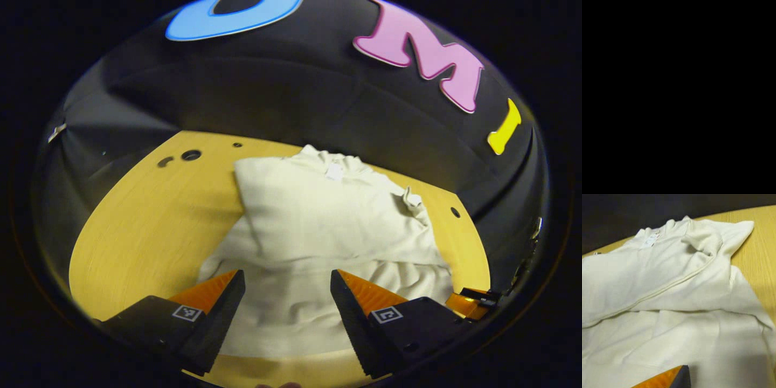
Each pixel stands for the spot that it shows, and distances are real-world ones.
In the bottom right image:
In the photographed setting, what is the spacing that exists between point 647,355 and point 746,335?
0.411ft

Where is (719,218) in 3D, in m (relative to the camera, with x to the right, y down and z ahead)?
(0.098, -0.219, 0.451)

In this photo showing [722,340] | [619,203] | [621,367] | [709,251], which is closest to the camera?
[722,340]

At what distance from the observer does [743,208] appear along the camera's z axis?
0.43 metres

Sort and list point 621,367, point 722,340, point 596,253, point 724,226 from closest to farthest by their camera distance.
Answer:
point 722,340 < point 621,367 < point 724,226 < point 596,253

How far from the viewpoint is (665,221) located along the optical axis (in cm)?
51.7

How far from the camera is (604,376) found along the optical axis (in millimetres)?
231

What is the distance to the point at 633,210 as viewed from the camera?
0.48 meters

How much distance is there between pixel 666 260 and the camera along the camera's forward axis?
1.200ft

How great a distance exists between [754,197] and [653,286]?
35.2 cm

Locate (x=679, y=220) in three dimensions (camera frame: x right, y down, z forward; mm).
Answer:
(-10, -228, 506)

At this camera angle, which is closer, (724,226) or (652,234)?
(724,226)

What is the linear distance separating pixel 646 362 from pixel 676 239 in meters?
0.30

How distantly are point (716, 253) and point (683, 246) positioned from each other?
0.10 meters

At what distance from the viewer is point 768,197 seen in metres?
0.38

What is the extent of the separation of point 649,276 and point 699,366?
0.710 feet

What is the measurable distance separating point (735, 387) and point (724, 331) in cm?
7.7

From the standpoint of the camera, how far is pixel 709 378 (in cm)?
17.0

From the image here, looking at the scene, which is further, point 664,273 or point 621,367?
point 664,273

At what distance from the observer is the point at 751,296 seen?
0.757 ft

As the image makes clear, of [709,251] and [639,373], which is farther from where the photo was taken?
[709,251]

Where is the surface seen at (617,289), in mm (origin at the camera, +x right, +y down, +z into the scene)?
(-127, -4, 368)

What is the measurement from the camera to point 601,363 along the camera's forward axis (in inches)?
9.85
